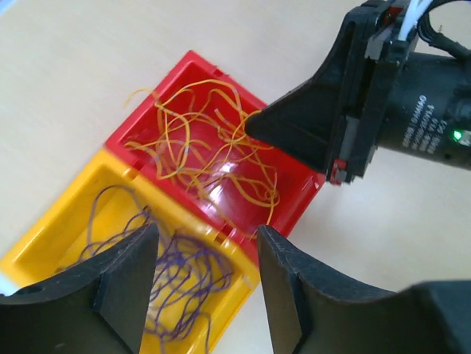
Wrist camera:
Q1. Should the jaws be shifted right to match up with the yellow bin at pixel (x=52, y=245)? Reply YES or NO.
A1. NO

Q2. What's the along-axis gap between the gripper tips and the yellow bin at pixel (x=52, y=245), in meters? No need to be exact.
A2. 0.05

